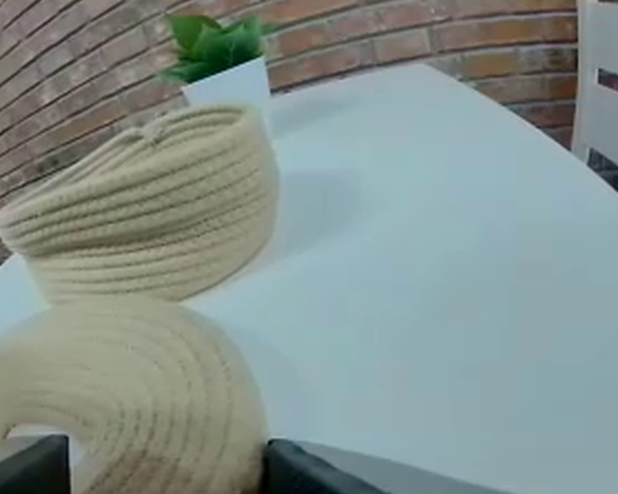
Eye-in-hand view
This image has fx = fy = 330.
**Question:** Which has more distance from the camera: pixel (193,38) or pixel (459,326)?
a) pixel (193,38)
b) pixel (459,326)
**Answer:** a

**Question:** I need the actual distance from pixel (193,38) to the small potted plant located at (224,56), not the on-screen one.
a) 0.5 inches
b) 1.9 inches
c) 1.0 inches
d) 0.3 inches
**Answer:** b

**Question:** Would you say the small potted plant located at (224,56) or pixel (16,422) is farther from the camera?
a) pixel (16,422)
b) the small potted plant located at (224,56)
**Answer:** b

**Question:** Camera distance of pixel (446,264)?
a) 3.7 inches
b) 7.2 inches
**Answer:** b

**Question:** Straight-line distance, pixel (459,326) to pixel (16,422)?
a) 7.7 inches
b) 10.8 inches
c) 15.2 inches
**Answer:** a

